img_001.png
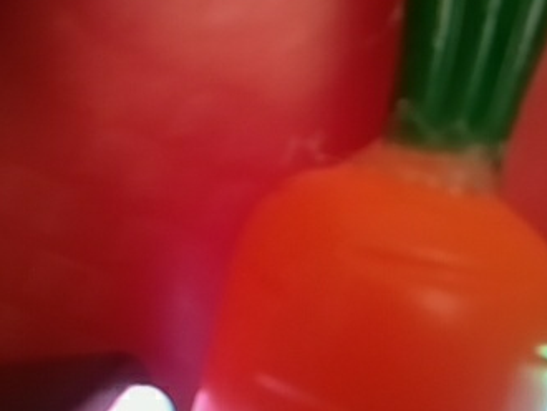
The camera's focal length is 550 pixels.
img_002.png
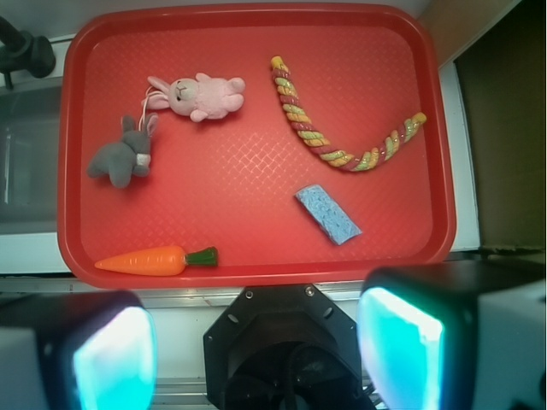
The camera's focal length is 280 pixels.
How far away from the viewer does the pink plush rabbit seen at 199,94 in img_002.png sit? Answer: 28.0 cm
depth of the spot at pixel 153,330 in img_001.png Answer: 9.3 cm
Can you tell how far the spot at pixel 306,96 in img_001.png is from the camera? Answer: 8.8 cm
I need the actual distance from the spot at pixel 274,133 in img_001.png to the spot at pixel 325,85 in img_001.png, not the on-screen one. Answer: 1.1 cm
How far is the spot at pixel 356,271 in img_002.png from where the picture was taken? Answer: 28.9 cm
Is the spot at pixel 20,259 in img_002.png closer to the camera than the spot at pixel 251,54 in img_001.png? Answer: no
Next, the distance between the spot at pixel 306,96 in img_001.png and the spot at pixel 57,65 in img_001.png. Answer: 3.9 cm
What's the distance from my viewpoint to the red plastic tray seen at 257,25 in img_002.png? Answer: 32.2 cm
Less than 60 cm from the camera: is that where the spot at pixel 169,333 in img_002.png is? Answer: yes
